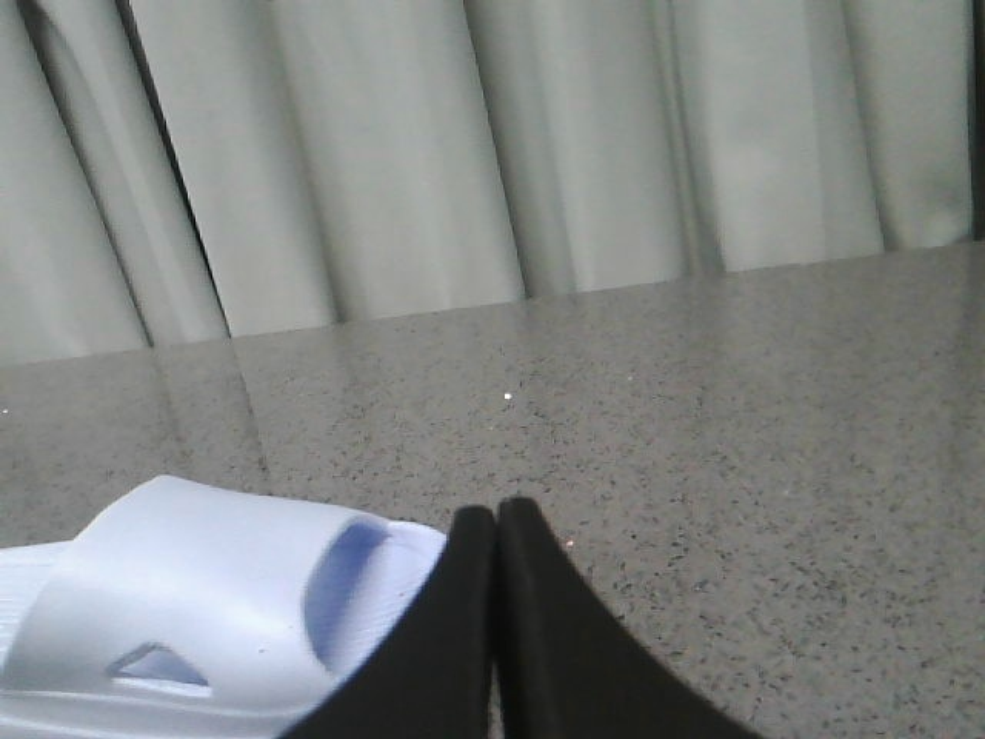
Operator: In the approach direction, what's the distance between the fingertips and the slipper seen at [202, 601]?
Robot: Roughly 9 cm.
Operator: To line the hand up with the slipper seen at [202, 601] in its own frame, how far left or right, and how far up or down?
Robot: 9 cm left, 8 cm down.
